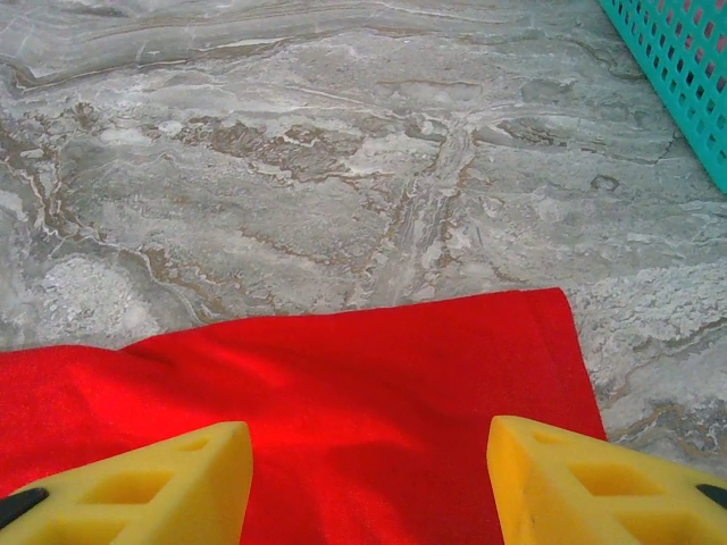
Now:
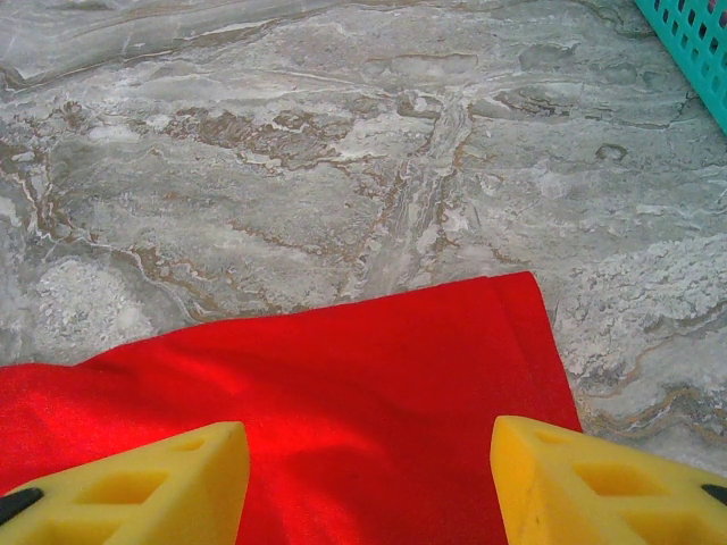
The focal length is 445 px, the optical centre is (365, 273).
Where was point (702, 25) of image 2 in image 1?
[690, 73]
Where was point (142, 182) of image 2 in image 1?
[153, 185]
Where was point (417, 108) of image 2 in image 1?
[424, 130]
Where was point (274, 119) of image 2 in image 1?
[285, 133]
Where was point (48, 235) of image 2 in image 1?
[55, 232]
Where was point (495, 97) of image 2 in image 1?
[498, 125]
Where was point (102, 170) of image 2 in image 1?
[113, 172]
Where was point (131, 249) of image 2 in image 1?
[139, 249]
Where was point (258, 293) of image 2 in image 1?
[266, 299]
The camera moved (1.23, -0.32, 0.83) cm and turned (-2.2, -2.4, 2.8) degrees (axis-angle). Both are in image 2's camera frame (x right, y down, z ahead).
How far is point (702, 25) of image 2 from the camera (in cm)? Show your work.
Same point in image 1: (690, 73)
Lens distortion: small
Without the rotation = (690, 73) rotated by (2.2, 2.4, -2.8) degrees = (715, 28)
Shift in x = 715 − 702 = 13 px
Pixels from centre = 715 − 365 = 350 px
Depth = (focal length × move right − pixels from centre × move ahead) ÷ shift = (445 × 1.23 − 350 × 0.83) ÷ 13 = (547.35 − 290.5) ÷ 13 = 256.85 ÷ 13 = 19.8 cm
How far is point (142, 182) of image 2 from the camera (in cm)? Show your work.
Same point in image 1: (153, 185)
Lens distortion: small
Without the rotation = (153, 185) rotated by (2.2, 2.4, -2.8) degrees = (170, 179)
Shift in x = 170 − 142 = 28 px
Pixels from centre = 170 − 365 = -195 px
Depth = (focal length × move right − pixels from centre × move ahead) ÷ shift = (445 × 1.23 − (-195) × 0.83) ÷ 28 = (547.35 − (-161.85)) ÷ 28 = 709.2 ÷ 28 = 25.3 cm
